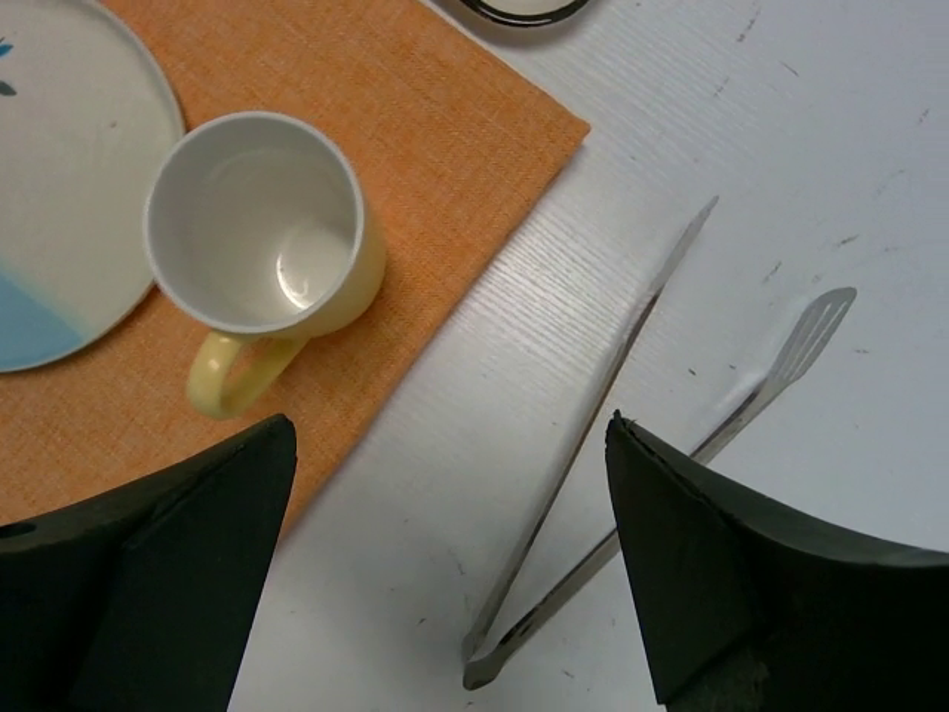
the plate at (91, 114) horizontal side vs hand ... left
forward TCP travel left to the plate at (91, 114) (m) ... 0.21
